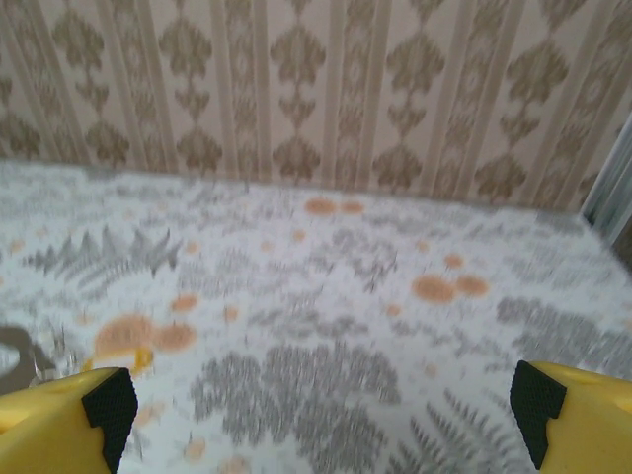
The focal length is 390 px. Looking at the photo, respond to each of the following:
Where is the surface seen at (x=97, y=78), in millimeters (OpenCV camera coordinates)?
(-298, -212, 512)

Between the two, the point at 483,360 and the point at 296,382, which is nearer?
the point at 296,382

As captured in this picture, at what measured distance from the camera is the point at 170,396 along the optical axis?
0.278 m

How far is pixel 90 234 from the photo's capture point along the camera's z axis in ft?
1.392

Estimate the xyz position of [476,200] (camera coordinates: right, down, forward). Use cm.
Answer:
(22.5, -5.1, 55.0)

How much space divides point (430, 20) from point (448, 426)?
0.411 meters

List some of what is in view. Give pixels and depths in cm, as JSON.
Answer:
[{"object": "brown curve", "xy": [27, 357], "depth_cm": 29.7}]

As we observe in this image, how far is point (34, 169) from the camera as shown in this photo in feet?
1.769

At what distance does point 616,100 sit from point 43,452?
0.595 m

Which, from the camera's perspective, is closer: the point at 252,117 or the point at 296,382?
the point at 296,382

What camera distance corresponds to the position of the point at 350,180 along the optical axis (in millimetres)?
558

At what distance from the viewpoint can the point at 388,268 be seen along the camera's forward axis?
40.1 centimetres

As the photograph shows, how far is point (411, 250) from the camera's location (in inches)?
16.84

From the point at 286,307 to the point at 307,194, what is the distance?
20.3 centimetres

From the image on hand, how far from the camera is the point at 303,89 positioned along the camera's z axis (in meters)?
0.490

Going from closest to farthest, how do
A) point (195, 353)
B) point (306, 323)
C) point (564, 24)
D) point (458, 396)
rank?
point (458, 396) → point (195, 353) → point (306, 323) → point (564, 24)

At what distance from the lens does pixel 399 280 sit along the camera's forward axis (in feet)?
1.268

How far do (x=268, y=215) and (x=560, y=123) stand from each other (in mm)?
382
